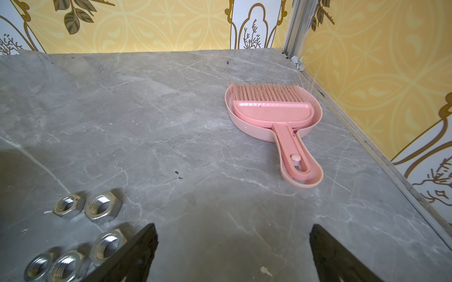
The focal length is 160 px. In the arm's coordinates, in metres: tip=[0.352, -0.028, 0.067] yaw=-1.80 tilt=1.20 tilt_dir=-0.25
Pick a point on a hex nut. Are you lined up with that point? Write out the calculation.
Hex nut: at (68, 208)
Going straight down, the gripper lands at: (227, 252)
Offset right in the picture ≈ -0.156 m
Offset up in the picture ≈ 0.030 m
Picture right, in the arm's axes = (cos(yaw), sin(yaw)) = (cos(-1.80), sin(-1.80)) = (-0.227, -0.974)
Picture up, in the arm's axes = (-sin(yaw), cos(yaw)) = (0.974, -0.227)
Move = offset right · picture right + offset up · picture up = -0.156 · (-0.227, -0.974) + 0.030 · (0.974, -0.227) = (0.065, 0.145) m
New position = tip + move = (0.352, -0.028) + (0.065, 0.145) = (0.417, 0.117) m
Distance to move = √(0.065² + 0.145²) = 0.159 m
Lined up (within 0.02 m)? 0.159 ≥ 0.02, so no
